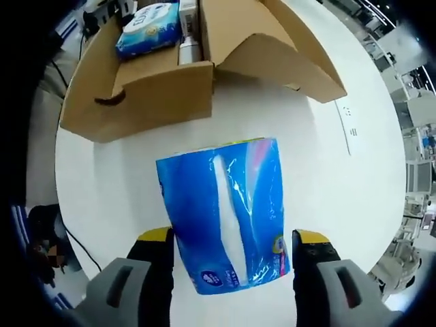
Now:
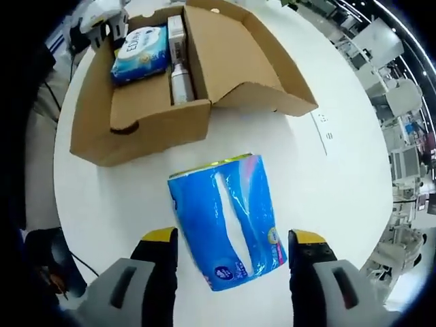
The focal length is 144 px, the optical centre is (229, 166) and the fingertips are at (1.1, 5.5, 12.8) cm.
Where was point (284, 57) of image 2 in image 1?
[304, 30]
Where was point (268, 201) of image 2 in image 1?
[279, 200]
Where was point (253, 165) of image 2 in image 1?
[264, 152]
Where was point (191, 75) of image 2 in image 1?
[201, 47]
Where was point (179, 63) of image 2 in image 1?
[189, 36]
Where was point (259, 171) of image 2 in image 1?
[271, 160]
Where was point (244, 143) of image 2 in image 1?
[258, 126]
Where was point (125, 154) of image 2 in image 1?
[118, 130]
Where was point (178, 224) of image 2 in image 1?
[167, 216]
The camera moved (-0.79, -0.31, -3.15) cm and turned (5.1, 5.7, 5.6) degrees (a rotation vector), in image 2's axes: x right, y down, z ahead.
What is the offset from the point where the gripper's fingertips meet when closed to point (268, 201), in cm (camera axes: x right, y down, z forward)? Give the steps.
Match in image 1: (279, 200)
Lens distortion: small
Without the rotation = (279, 200) rotated by (-5.1, -5.7, -5.6) degrees = (268, 208)
Shift in y = 208 - 201 = 7 px, too small to triangulate
Estimated depth ≈ 13.7 cm
Right of the camera ≈ 3.9 cm
Down from the camera ≈ 3.5 cm
From the fingertips = (right, down, depth) - fingertips = (3.9, 3.5, 13.7) - (1.1, 5.5, 12.8) = (2.8, -2.0, 0.9) cm
If I closed now, would that point be between the fingertips? no
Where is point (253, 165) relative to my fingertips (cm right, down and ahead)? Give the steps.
Match in image 1: (264, 152)
Lens distortion: small
Without the rotation = (264, 152) rotated by (-5.1, -5.7, -5.6) degrees = (248, 162)
Shift in x = 248 - 253 = -5 px, too small to triangulate
Estimated depth ≈ 13.8 cm
Right of the camera = (x - centre x) · depth / focal length = (253 - 229) · 13.8 / 144 = 2.3 cm
Down from the camera = (y - centre y) · depth / focal length = (165 - 166) · 13.8 / 144 = -0.1 cm
From the fingertips = (right, down, depth) - fingertips = (2.3, -0.1, 13.8) - (1.1, 5.5, 12.8) = (1.2, -5.6, 1.0) cm
If I closed now, would that point be between the fingertips? no
